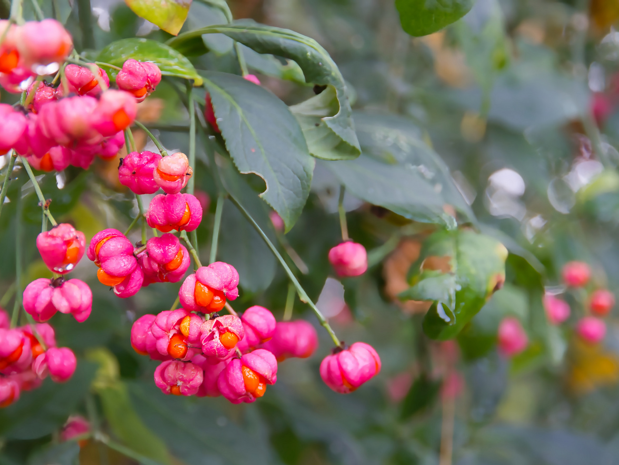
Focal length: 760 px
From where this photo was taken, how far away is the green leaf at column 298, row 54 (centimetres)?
14.6
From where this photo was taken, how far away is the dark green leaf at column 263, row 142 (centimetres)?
14.5
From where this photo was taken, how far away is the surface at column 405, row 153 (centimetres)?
17.9
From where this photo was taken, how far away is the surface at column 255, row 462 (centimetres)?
21.3
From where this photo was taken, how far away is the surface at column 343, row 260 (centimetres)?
16.8
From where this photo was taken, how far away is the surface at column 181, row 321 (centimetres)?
13.6
